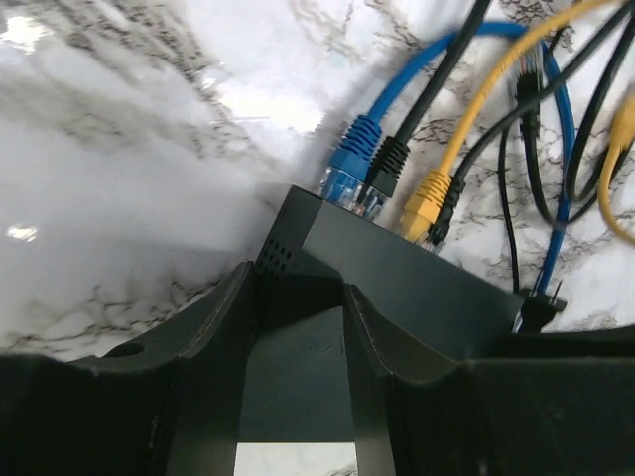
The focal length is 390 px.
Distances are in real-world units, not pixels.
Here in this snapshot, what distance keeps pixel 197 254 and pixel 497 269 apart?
19.1 centimetres

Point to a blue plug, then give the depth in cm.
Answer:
[349,164], 14.5 cm

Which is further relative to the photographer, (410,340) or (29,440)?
(410,340)

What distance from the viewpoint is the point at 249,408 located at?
0.345ft

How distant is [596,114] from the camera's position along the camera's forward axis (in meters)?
0.234

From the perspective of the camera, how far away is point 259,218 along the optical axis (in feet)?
0.494

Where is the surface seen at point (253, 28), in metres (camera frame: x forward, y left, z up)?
(0.126, 0.022, 0.070)

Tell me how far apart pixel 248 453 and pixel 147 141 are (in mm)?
97

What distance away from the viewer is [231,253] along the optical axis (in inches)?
5.88

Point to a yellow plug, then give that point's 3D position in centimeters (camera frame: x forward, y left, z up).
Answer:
[427,198], at (17.3, -4.8, 2.0)

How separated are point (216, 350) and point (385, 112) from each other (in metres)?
0.111

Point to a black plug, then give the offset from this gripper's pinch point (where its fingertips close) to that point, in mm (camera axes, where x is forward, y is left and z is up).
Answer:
(390, 164), offset (4, -34, 50)

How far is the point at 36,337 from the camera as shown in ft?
0.407

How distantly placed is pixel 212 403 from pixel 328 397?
4.22 inches

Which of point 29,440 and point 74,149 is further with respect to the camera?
point 74,149

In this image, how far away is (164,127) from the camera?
12.3 cm

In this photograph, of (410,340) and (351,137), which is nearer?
(410,340)

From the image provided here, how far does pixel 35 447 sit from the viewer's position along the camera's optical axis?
32 mm

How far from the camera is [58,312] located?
125mm

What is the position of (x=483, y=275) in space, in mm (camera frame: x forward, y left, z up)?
(242, -102, -20)
